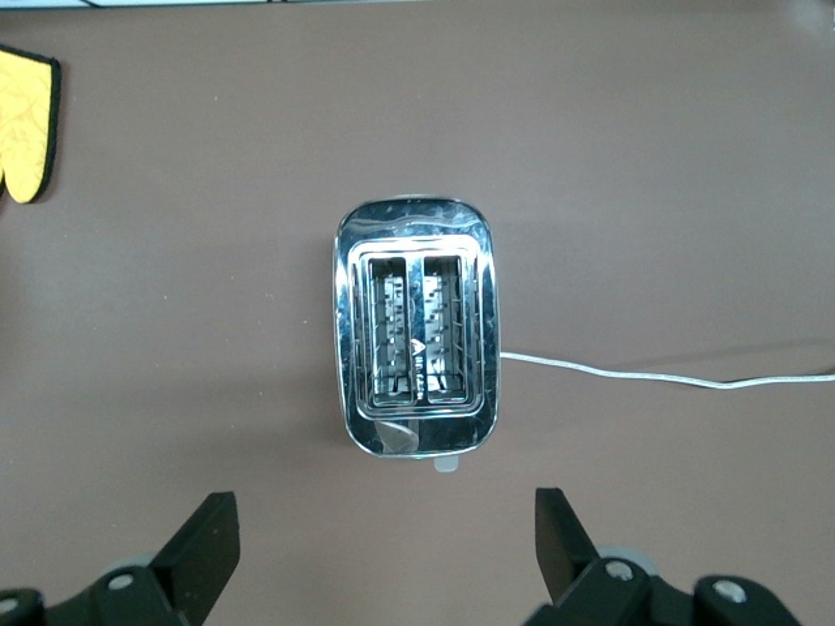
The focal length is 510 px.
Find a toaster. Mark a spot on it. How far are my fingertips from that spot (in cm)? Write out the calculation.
Where the fingertips would meet: at (387, 498), depth ≈ 16.4 cm
Toaster: at (416, 326), depth ≈ 47.8 cm
Ahead = object depth − fingertip depth = 47.8 − 16.4 = 31.4 cm
Right of the fingertips ≈ 0.7 cm
Down from the fingertips ≈ -4.9 cm
Total distance = √(ahead² + right² + down²) = √(31.4² + 0.7² + (-4.9)²) = 31.8 cm
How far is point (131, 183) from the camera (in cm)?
63.6
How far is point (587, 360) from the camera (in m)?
0.662
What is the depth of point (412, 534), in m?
0.666
